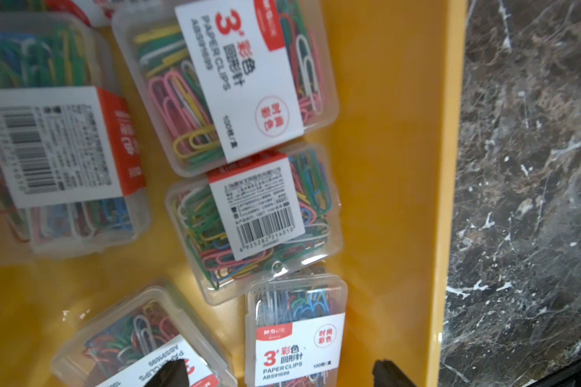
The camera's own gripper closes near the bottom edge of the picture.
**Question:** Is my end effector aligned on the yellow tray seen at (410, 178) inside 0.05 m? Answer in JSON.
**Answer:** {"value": false}

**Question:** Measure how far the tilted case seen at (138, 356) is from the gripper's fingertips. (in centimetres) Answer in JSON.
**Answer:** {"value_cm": 6}

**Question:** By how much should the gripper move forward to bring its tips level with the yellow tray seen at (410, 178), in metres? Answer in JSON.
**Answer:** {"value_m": 0.02}

